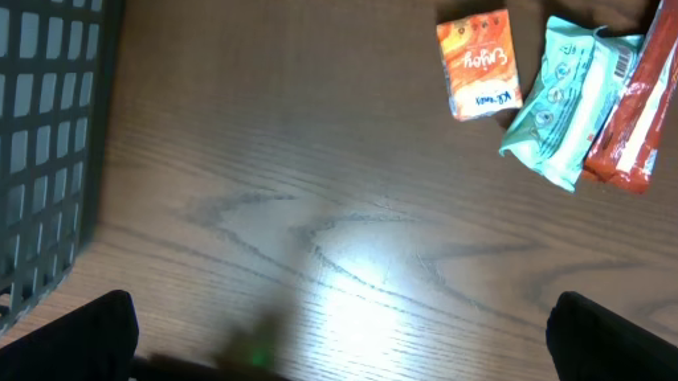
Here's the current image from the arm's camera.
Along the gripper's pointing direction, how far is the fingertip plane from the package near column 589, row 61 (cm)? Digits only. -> 25.1
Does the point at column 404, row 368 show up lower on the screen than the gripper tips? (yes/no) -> Yes.
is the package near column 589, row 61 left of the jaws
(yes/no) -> No.
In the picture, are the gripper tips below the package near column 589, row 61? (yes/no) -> Yes.
